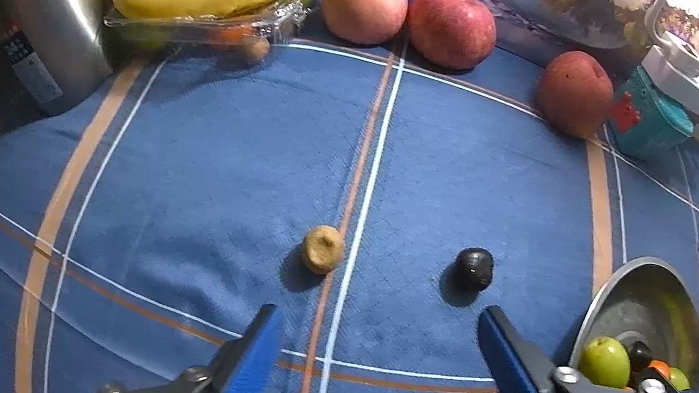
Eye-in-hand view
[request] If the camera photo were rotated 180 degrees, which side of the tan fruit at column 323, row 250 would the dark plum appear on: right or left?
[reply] left
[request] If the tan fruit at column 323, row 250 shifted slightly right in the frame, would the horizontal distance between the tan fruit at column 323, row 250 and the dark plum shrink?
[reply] yes
